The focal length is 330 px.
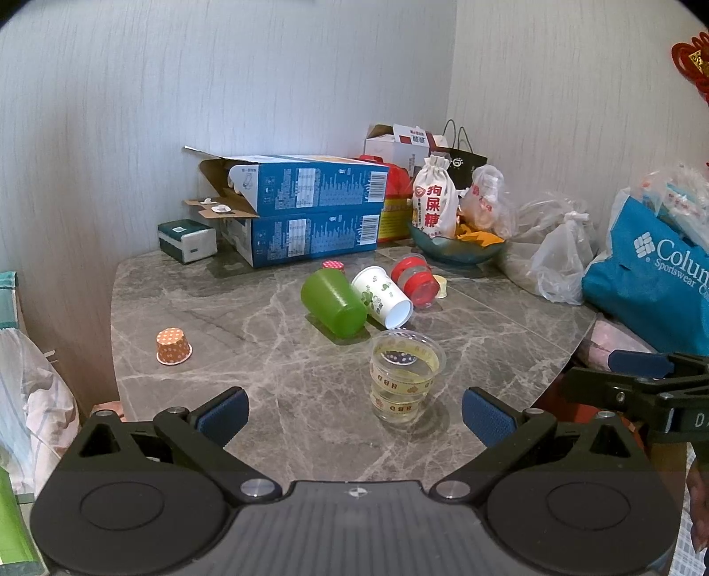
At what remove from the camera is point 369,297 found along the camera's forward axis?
1.543 ft

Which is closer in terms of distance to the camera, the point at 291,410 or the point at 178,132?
the point at 291,410

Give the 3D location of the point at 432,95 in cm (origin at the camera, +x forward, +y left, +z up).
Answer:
(98.9, -28.9, 80.1)

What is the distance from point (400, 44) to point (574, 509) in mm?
1204

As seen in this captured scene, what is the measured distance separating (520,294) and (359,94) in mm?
729

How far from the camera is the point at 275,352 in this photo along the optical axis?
40.6cm

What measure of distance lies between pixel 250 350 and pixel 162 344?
0.375 feet

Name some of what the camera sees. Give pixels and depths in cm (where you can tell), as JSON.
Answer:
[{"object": "grey marble table", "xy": [248, 337], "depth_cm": 42.8}, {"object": "red-ringed cup", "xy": [417, 284], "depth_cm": 52.1}, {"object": "green plastic cup", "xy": [335, 304], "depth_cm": 42.9}, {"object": "clear plastic cup", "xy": [406, 377]}, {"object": "white paper cup", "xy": [383, 297], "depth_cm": 45.8}]

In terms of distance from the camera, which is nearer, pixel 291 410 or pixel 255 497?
pixel 255 497

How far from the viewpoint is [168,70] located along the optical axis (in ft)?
1.635

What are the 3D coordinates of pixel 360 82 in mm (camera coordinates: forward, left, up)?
(809, -21, 693)

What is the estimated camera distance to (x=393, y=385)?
0.294 metres

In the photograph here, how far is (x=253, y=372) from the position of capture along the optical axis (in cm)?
36.9

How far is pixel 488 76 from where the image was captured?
2.896 feet

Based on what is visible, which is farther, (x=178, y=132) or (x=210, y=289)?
(x=178, y=132)

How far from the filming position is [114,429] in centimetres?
7.1

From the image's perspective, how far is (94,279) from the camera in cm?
60.8

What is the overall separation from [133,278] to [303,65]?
68.0cm
